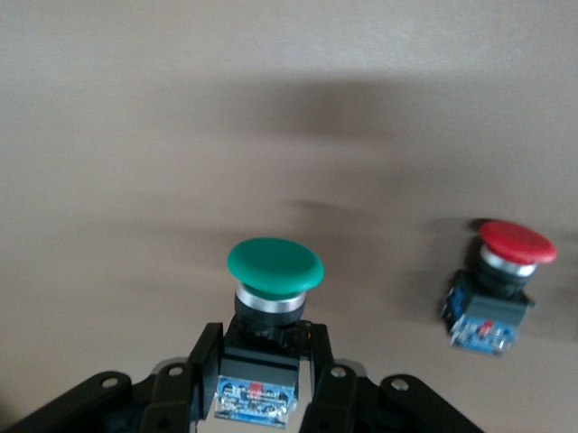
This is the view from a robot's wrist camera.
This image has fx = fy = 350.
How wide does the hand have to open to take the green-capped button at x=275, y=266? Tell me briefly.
Around 38 mm, I'd say.
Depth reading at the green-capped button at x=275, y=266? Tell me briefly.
I'd estimate 137 mm.
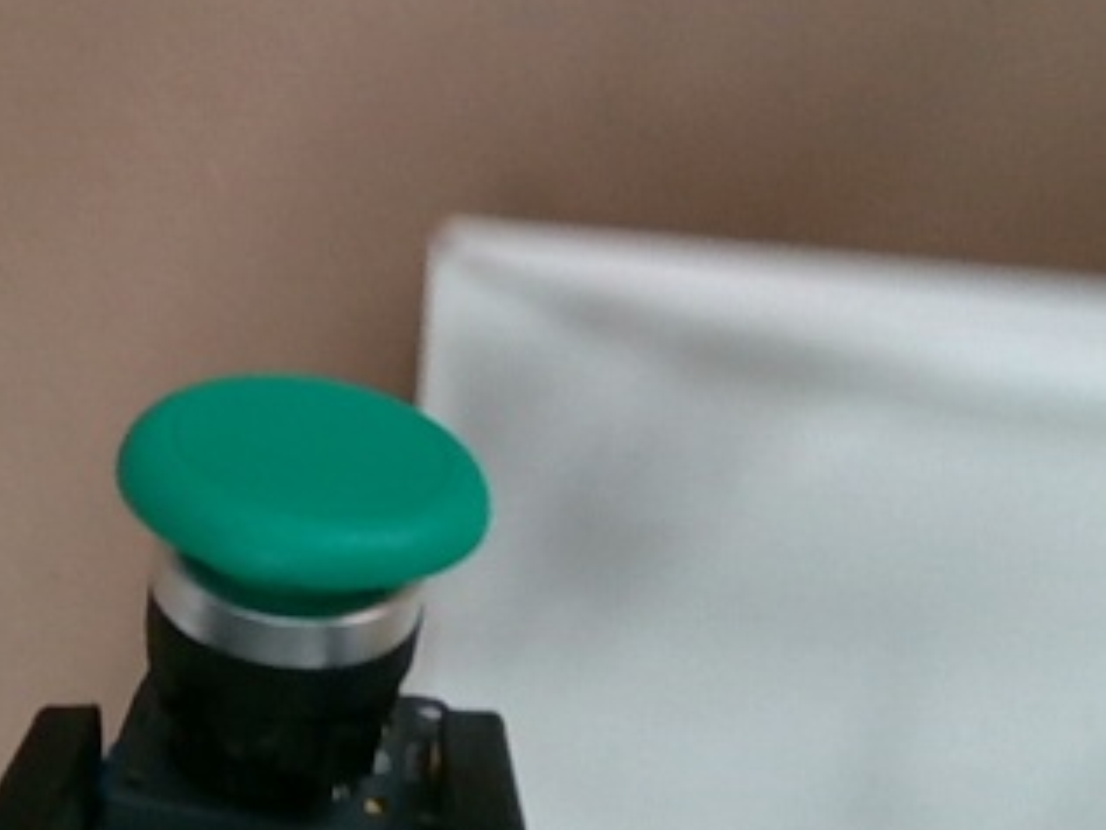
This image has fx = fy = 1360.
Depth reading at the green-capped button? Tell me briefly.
I'd estimate 133 mm.
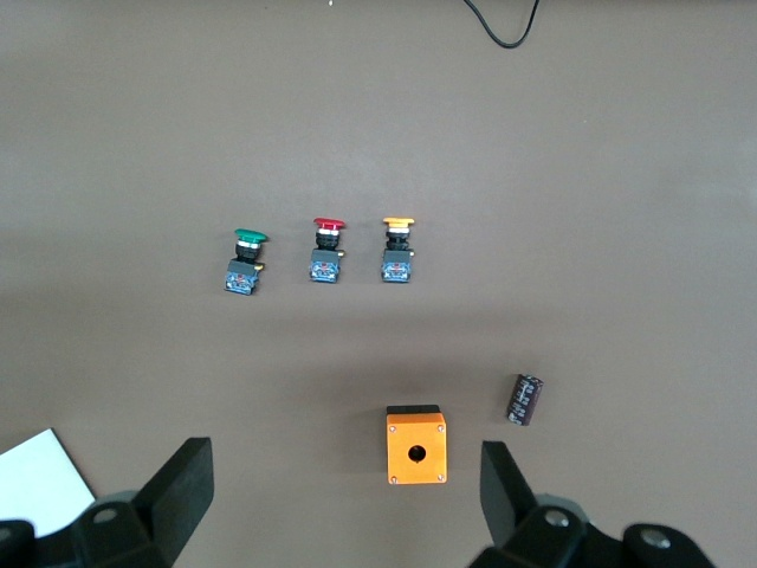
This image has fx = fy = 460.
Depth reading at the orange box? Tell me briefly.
I'd estimate 558 mm.
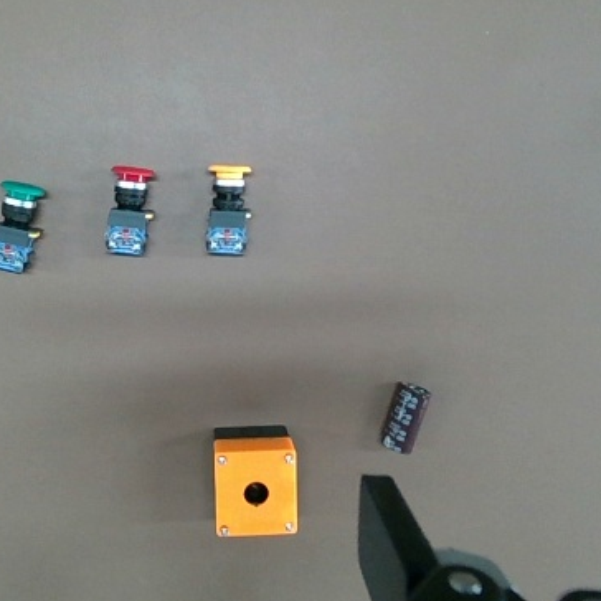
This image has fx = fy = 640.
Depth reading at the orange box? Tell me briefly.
I'd estimate 559 mm.
